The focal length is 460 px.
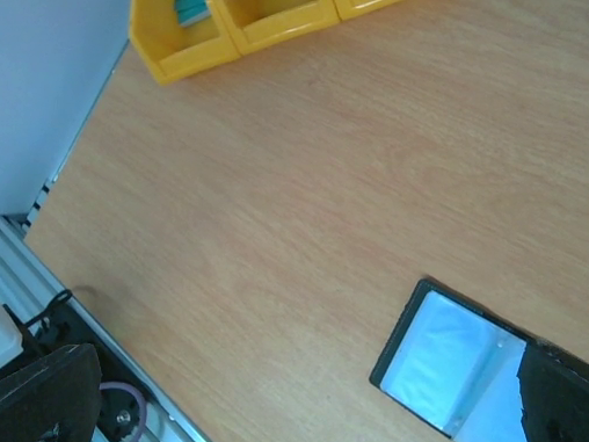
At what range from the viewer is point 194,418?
0.481 metres

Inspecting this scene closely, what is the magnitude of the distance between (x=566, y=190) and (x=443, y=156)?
0.104 m

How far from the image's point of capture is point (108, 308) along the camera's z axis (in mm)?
566

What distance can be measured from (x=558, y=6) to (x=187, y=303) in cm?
46.7

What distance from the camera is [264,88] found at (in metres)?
0.518

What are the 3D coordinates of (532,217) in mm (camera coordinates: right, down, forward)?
(196, -3, 368)

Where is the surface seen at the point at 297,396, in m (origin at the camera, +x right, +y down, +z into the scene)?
(0.003, 0.165, 0.434)

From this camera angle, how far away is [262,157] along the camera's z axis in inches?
19.75

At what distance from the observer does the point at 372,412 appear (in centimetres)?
39.9

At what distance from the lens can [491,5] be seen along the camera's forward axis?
416 mm

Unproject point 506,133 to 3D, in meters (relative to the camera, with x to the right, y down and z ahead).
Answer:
(0.184, -0.076, 0.389)

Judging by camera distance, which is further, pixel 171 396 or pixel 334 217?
pixel 171 396

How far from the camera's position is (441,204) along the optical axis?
1.327ft

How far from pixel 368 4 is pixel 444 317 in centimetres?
30.4

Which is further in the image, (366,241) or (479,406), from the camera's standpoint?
(366,241)

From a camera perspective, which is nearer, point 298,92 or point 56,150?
point 298,92

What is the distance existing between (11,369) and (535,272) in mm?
479

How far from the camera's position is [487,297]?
373mm

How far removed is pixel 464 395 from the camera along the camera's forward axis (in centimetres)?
36.1

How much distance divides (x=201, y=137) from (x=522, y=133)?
349 millimetres

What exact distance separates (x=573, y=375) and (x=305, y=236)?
386 mm

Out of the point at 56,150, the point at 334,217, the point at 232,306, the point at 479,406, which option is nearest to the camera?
the point at 479,406

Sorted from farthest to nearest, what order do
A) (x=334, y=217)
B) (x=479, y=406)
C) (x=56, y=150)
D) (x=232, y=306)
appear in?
(x=56, y=150), (x=232, y=306), (x=334, y=217), (x=479, y=406)
